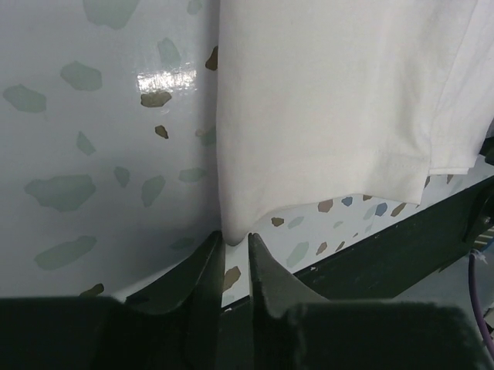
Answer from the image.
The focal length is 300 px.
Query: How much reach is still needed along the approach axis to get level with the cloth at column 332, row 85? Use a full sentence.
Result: Moving straight along its axis, the tool tip reaches the level of the cloth at column 332, row 85 after 4.4 cm.
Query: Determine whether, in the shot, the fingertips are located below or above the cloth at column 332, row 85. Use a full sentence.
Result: In the shot, the fingertips are below the cloth at column 332, row 85.
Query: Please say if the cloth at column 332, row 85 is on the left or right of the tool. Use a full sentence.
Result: To center on the cloth at column 332, row 85, the arm must translate right.
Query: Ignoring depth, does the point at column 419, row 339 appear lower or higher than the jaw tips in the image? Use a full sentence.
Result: In the image, the point at column 419, row 339 appears lower than the jaw tips.
